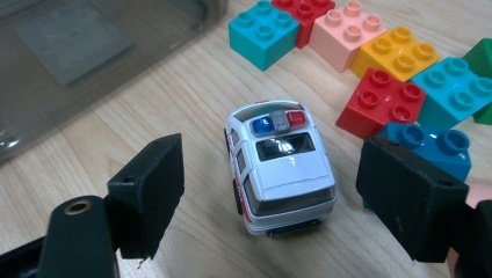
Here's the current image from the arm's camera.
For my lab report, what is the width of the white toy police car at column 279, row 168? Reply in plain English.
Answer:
The physical width of the white toy police car at column 279, row 168 comes out to 3.9 cm.
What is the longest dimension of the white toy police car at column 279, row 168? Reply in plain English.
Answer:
The length of the white toy police car at column 279, row 168 is about 5.7 cm.
